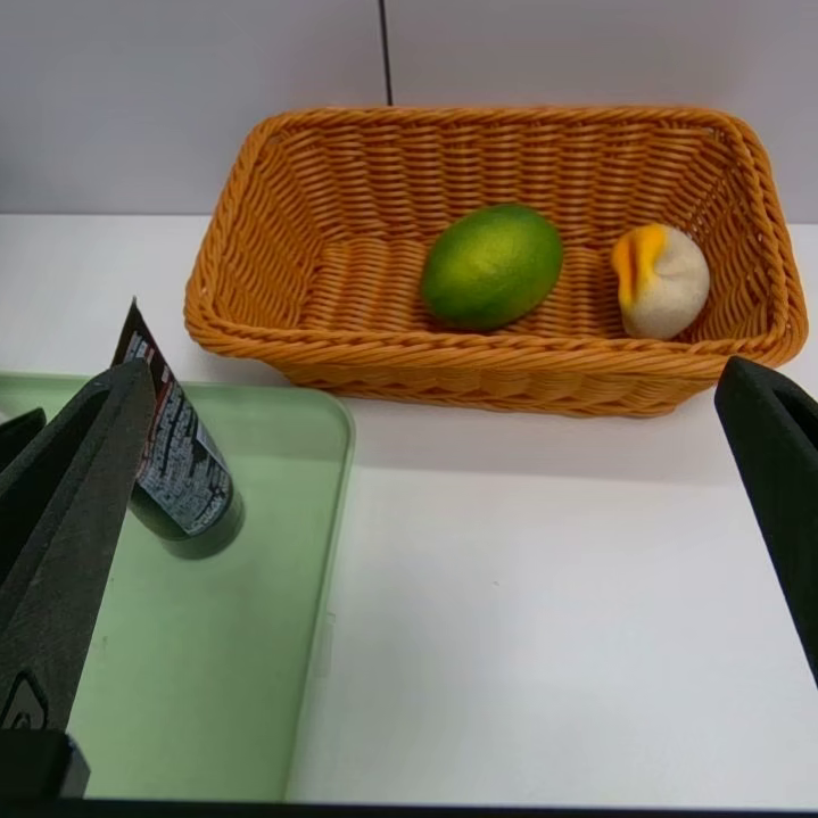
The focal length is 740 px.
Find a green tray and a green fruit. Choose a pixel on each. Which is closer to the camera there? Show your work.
Green tray: pixel (193, 683), depth ≈ 34.6 cm
Green fruit: pixel (496, 256), depth ≈ 39.6 cm
Comparison: 34.6 < 39.6
Closer to the camera: green tray
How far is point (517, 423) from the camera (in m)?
0.417
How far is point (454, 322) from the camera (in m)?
0.416
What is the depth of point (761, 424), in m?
0.105
